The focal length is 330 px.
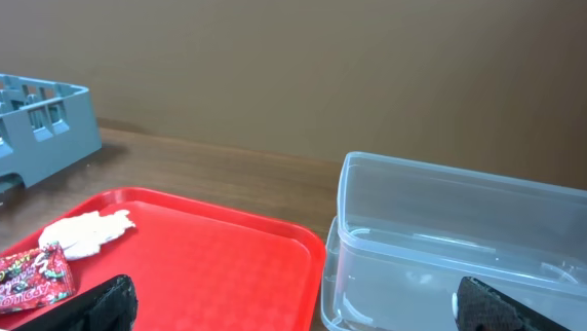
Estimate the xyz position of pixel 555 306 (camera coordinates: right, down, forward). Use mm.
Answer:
(191, 103, 237)

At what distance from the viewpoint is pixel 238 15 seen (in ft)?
1.744

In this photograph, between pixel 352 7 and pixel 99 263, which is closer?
pixel 99 263

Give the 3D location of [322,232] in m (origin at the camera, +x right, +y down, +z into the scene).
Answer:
(0.037, 0.086, 0.424)

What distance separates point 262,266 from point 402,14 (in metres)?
0.406

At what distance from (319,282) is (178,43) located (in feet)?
1.503

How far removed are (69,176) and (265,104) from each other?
0.322 meters

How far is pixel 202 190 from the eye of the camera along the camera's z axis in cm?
48.7

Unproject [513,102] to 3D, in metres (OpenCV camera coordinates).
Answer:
(0.346, -0.099, 0.517)

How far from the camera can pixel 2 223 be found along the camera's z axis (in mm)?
377

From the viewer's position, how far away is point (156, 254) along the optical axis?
35.6cm

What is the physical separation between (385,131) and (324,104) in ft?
0.375

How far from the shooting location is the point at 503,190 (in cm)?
37.9

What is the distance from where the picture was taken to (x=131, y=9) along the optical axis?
55.6 centimetres

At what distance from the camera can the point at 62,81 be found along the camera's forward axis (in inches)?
25.18

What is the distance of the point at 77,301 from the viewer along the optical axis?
73 mm

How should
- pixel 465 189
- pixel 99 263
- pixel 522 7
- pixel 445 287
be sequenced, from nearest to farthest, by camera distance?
pixel 445 287
pixel 99 263
pixel 465 189
pixel 522 7

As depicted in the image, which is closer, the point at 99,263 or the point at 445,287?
the point at 445,287

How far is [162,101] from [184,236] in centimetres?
33.2

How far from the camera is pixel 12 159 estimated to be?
1.387 ft

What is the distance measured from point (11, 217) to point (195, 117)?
317mm

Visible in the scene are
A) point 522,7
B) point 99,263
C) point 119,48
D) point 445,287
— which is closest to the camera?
point 445,287

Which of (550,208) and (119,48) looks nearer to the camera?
(550,208)
